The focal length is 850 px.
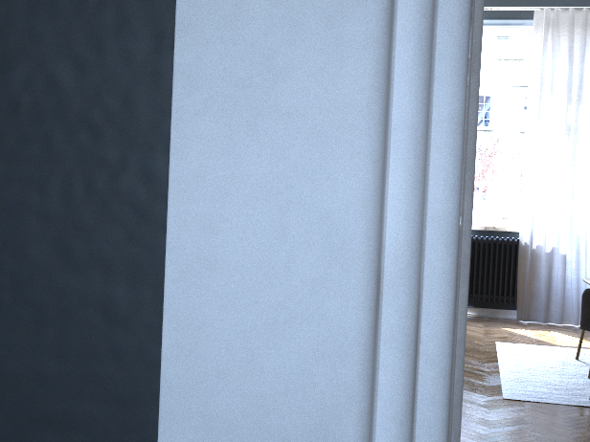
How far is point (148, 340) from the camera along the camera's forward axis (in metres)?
0.35

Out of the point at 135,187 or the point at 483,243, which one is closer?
the point at 135,187

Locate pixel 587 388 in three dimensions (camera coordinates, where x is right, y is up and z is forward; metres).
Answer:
(1.59, -0.92, 4.60)

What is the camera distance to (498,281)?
7.78m

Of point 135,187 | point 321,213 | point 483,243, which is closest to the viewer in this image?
point 321,213

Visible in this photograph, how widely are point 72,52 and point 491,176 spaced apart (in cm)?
790

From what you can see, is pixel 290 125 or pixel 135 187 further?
pixel 135 187

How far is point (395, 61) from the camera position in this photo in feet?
1.01

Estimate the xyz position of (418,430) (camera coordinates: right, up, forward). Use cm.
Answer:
(5, -8, 32)

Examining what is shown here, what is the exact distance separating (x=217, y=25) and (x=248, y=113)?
0.11 ft

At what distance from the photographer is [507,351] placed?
5777mm

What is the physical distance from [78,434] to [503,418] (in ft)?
12.2

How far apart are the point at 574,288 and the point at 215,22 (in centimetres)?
754

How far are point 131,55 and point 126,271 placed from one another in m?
0.09

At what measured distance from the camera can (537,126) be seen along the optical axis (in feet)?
24.6

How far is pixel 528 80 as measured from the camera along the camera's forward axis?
790 cm

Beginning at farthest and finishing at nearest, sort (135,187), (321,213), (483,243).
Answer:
1. (483,243)
2. (135,187)
3. (321,213)

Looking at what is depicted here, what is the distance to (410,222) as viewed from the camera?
1.01 feet

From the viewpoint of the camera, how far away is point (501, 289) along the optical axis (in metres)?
7.62

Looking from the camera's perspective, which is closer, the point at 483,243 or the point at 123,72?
the point at 123,72

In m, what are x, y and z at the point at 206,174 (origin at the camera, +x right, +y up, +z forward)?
(-0.03, 0.02, 0.31)

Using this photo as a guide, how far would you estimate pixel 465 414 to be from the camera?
12.7 feet

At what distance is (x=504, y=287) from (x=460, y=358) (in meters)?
6.59
